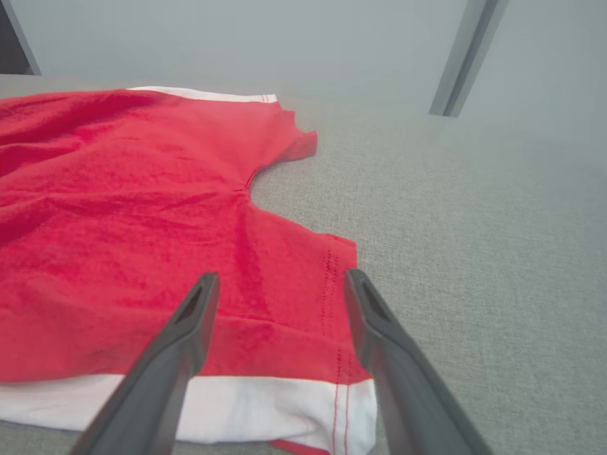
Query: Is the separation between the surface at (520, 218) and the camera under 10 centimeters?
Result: No
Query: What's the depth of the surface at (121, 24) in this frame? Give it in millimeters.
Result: 652 millimeters
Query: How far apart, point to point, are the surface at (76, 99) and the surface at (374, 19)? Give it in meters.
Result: 0.54 meters
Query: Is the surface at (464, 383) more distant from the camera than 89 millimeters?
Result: Yes
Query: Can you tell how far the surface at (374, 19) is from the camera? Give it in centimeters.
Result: 61 centimeters
